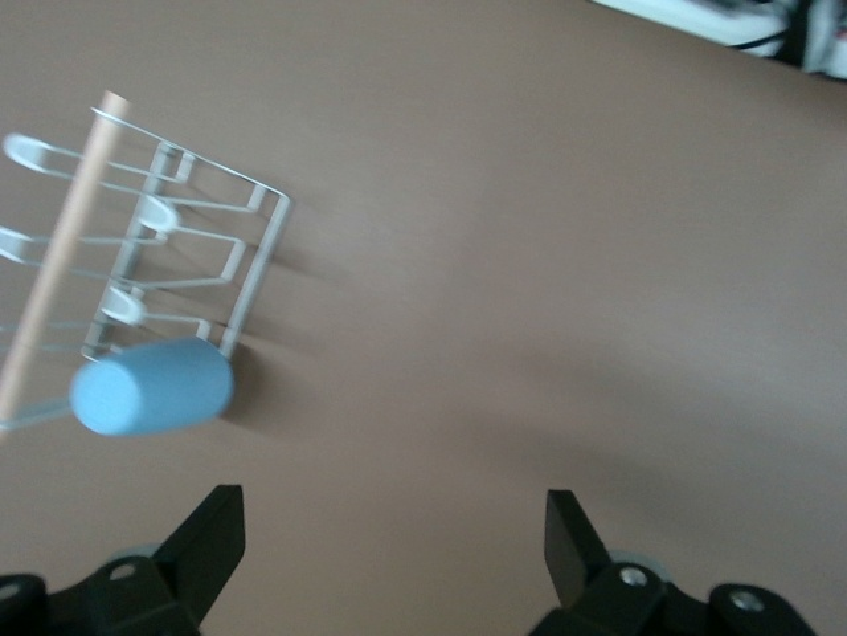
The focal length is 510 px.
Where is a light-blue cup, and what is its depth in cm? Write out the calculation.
Location: (166, 384)
Endpoints: (72, 405), (232, 371)
Span in the image = sqrt((232 - 72)^2 + (405 - 371)^2) = 164 px
Real span ≈ 12.3 cm
Depth = focal length * real span / span in the image = 510 * 12.3 / 164 = 38.2 cm
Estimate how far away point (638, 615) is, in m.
0.093
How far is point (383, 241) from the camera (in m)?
0.481
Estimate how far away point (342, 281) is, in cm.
48.6
